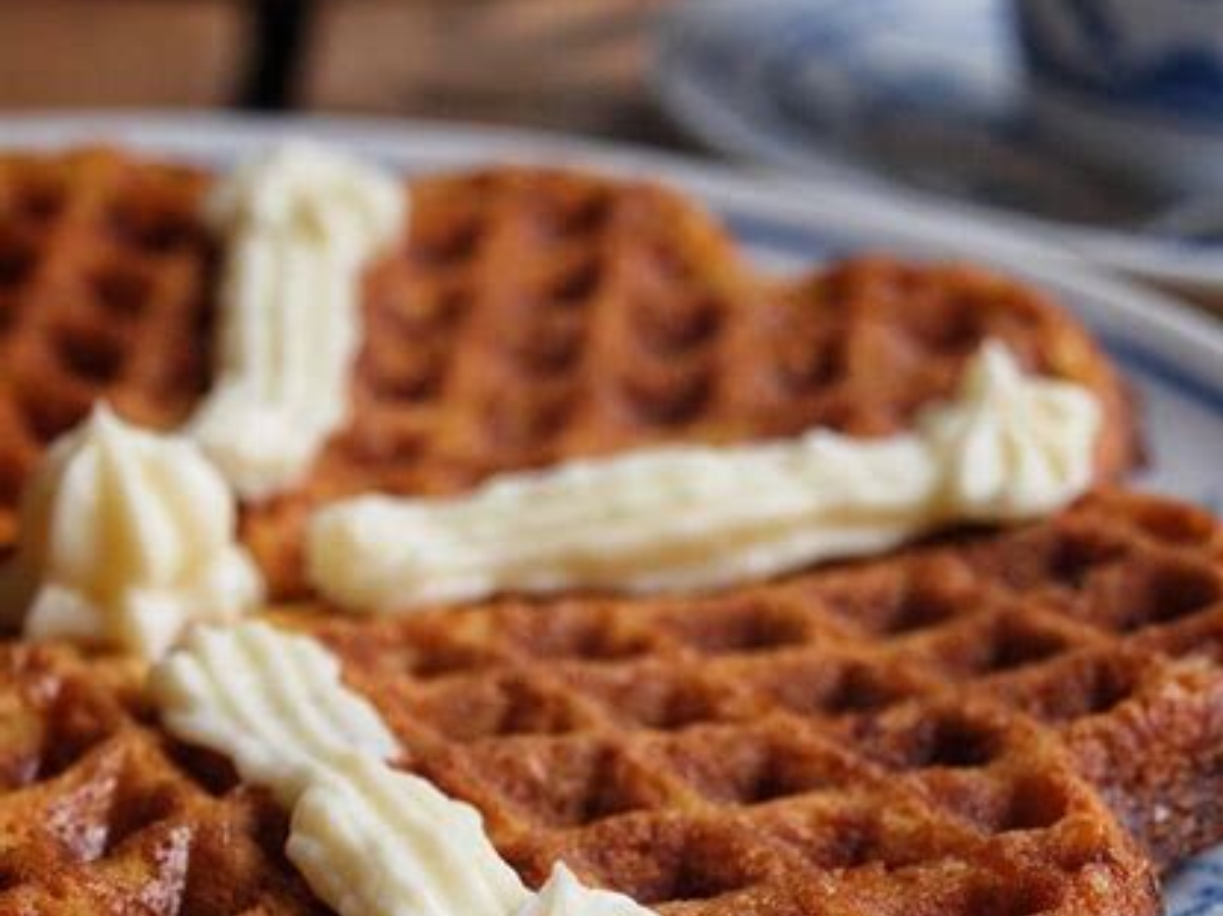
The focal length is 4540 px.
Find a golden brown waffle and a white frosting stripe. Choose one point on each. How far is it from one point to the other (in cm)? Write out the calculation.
Golden brown waffle: at (870, 776), depth ≈ 40.8 cm
White frosting stripe: at (723, 502), depth ≈ 44.4 cm
Offset in the image plane ≈ 2.9 cm
Depth offset = 44.4 − 40.8 = 3.6 cm
Distance = √(offset in the image plane² + depth offset²) = √(2.9² + 3.6²) = 4.6 cm
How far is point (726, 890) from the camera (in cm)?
39.4
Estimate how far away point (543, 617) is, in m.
0.436
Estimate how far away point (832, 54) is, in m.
0.658
